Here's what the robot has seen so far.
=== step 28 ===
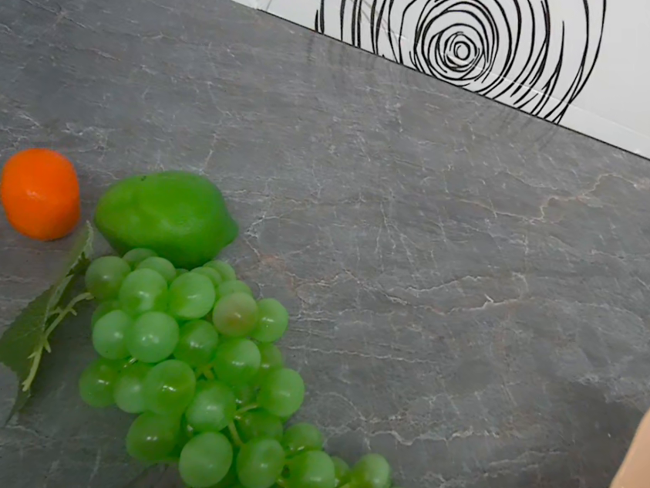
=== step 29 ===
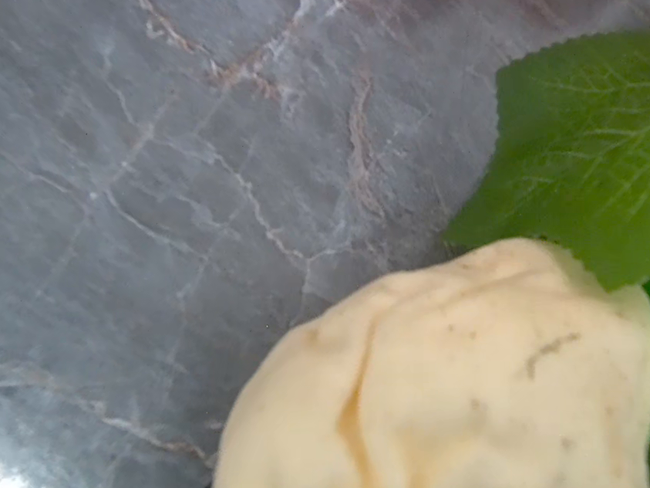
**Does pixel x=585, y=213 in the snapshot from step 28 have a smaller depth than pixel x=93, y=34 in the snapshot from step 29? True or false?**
false

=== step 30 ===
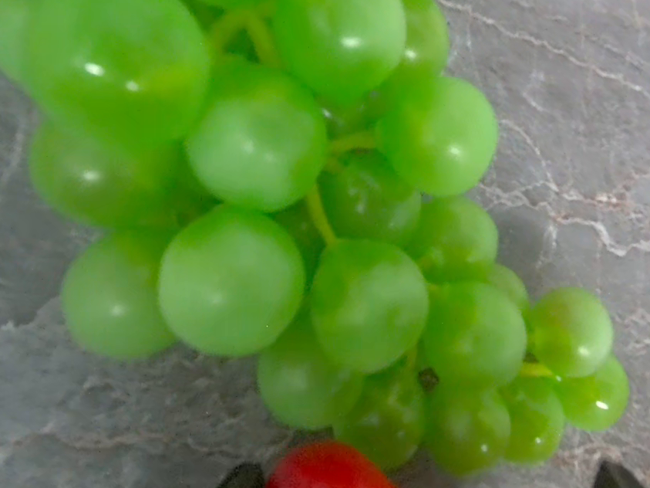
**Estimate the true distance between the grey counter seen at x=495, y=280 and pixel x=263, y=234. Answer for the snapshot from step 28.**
16.5 cm

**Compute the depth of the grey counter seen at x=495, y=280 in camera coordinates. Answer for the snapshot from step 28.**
36.2 cm

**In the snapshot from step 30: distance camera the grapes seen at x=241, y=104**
6.7 cm

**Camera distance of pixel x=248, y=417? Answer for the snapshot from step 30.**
11.4 cm

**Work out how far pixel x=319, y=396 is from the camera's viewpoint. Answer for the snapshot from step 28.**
28.5 cm

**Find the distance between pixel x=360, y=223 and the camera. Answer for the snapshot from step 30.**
8.6 cm

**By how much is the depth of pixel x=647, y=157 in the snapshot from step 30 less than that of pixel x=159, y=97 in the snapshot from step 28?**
27.4 cm

